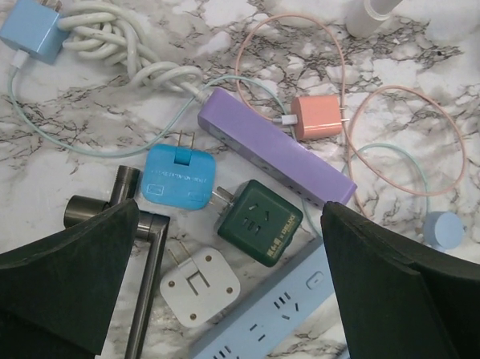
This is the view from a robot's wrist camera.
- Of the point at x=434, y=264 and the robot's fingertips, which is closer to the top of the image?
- The robot's fingertips are closer to the top edge than the point at x=434, y=264.
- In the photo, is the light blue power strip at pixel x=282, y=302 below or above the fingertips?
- In the photo, the light blue power strip at pixel x=282, y=302 is below the fingertips.
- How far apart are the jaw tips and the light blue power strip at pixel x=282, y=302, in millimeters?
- It measures 176 mm.
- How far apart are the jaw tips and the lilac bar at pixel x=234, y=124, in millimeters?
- It measures 138 mm.
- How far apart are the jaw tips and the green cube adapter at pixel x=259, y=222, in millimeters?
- It measures 116 mm.
